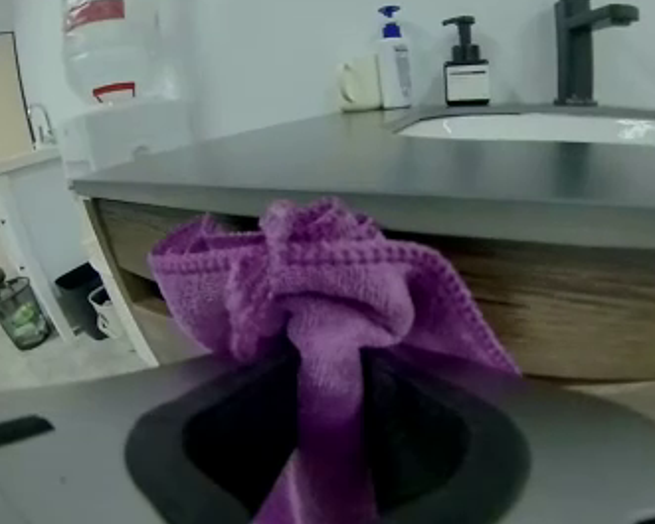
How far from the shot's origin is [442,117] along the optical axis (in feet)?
1.109

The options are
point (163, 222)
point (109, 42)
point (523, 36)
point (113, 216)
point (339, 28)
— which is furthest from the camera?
point (109, 42)

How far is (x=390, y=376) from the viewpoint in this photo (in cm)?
9.1

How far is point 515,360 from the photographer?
94 millimetres

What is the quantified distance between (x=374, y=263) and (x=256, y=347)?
0.047 m

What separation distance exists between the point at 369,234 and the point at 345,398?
0.188 feet

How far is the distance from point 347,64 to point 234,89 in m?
0.347

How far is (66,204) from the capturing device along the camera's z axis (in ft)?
3.409

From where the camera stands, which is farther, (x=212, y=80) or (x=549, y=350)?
(x=212, y=80)

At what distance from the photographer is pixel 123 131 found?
0.580 meters

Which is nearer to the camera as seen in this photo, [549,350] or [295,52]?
[549,350]

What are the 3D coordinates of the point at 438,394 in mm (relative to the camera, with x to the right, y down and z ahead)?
(28, 35, 76)

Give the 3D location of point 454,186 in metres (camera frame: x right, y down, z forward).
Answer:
(0.035, -0.020, 0.077)

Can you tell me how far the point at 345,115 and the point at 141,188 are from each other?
1.243 feet

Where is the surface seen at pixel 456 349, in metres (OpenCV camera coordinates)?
(0.044, 0.031, 0.101)

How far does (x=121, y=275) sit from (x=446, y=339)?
0.709ft

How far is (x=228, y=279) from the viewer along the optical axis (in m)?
0.097

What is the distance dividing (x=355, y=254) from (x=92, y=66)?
2.846 ft

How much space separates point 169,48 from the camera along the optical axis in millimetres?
642

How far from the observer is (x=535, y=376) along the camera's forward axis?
93 mm

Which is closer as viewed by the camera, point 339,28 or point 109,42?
point 339,28

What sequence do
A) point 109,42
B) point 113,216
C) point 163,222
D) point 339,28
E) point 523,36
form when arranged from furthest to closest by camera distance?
point 109,42
point 339,28
point 523,36
point 113,216
point 163,222

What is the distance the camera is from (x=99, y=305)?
3.452 feet
